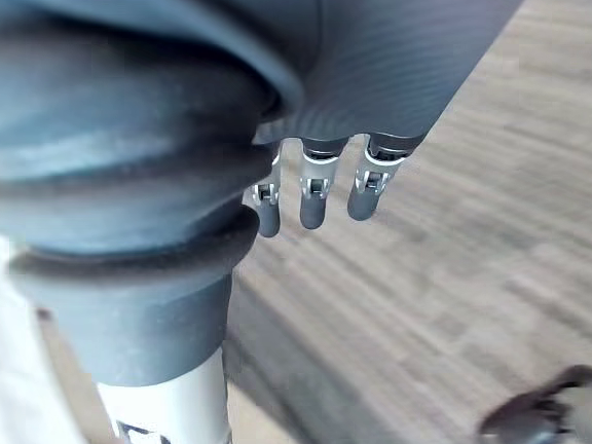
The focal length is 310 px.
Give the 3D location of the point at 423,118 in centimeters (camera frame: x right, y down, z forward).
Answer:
(4.0, -3.2, 10.1)

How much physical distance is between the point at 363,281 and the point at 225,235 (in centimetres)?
56.2

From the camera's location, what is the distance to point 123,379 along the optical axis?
0.208ft

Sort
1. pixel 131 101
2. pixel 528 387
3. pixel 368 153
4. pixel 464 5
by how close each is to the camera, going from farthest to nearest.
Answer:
1. pixel 528 387
2. pixel 368 153
3. pixel 464 5
4. pixel 131 101

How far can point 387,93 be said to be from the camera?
0.088 metres

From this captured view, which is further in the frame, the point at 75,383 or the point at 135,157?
the point at 75,383

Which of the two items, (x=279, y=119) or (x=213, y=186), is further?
(x=279, y=119)

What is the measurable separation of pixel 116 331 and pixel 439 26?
3.65 inches

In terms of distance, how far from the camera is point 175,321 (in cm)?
6.0

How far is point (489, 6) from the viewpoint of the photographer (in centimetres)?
6.9

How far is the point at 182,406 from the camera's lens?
70mm

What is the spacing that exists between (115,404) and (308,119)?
3.42 inches

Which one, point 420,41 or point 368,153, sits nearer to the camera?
point 420,41

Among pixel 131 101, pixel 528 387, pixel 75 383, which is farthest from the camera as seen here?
pixel 528 387

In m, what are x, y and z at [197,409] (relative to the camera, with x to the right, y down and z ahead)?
(-0.024, 0.046, 0.073)

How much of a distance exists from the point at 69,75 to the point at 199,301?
43mm

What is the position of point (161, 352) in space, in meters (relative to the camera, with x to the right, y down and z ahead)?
(-0.028, 0.027, 0.062)

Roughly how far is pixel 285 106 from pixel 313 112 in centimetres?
1.9

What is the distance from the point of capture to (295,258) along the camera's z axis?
27.73 inches

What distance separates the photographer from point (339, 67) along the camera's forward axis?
0.075 m

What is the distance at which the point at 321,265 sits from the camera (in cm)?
66.2

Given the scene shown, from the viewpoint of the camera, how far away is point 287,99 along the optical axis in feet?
0.225

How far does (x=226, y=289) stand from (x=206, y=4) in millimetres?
53
